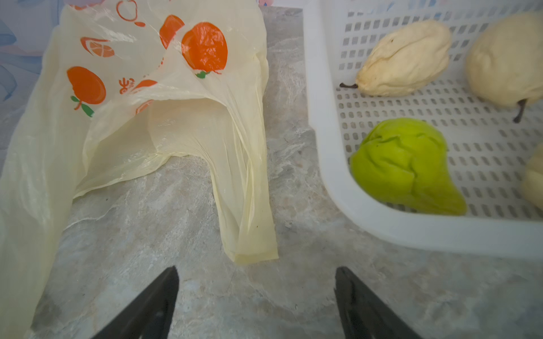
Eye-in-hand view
Side offset from my fingertips to the plastic bag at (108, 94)?
About 171mm left, I think.
Given the gripper's current pointing direction, how far ahead of the fingertips is the plastic bag?
161mm or so.
What's the offset between my fingertips and the white perforated basket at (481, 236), per axis of my own frame?
It needs 92mm right, 29mm up and 2mm back.
